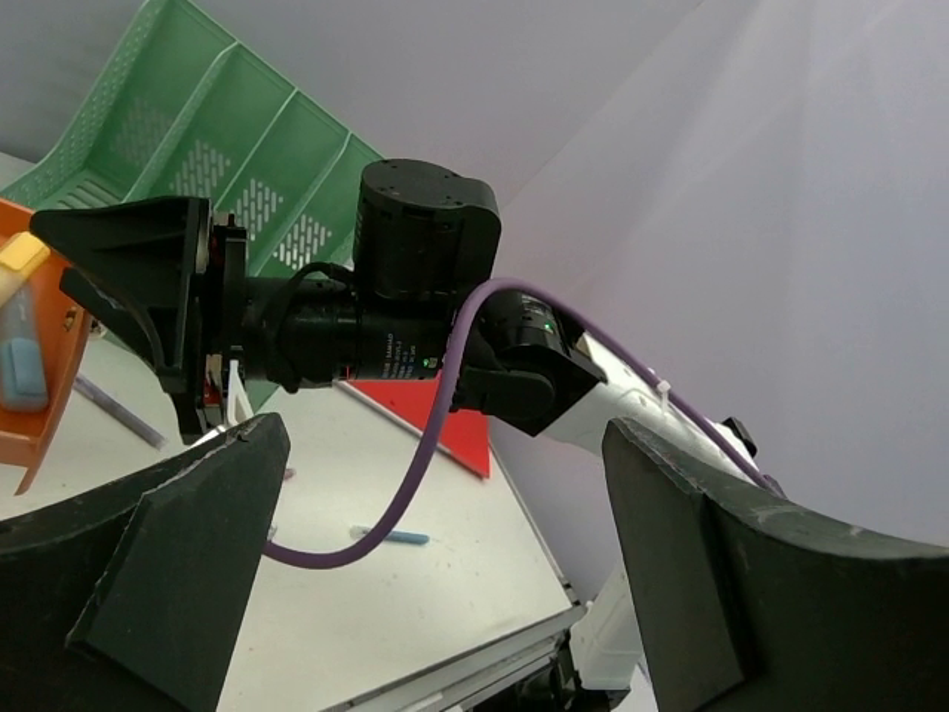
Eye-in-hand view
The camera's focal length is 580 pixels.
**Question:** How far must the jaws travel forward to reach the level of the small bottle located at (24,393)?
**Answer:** 11.2 centimetres ahead.

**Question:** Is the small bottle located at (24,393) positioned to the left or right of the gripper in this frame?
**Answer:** Confirmed: left.

